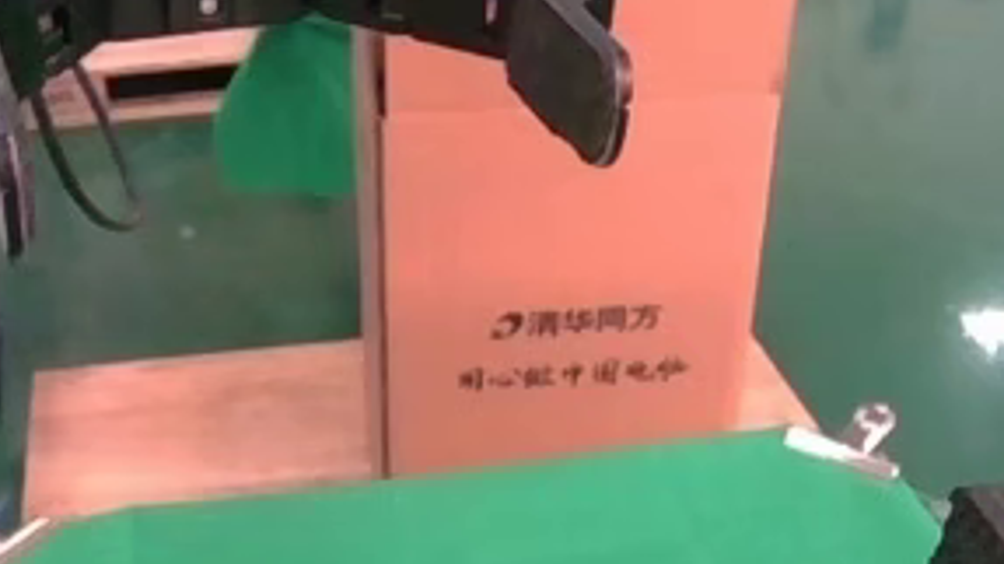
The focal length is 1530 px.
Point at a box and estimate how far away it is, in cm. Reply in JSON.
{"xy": [554, 271], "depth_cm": 154.1}
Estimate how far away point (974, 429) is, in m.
1.90
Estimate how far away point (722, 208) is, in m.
1.52
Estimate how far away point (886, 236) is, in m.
2.32
